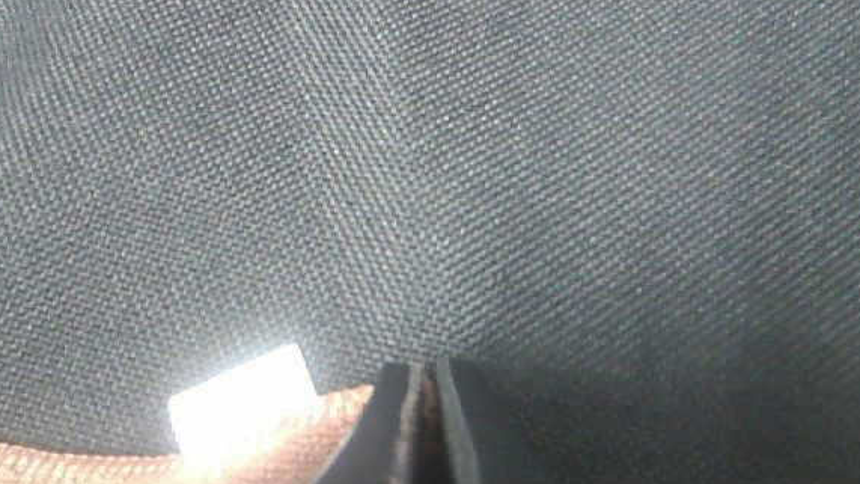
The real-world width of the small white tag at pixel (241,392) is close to 1.0 cm.
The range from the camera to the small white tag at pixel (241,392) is 12.7 cm.
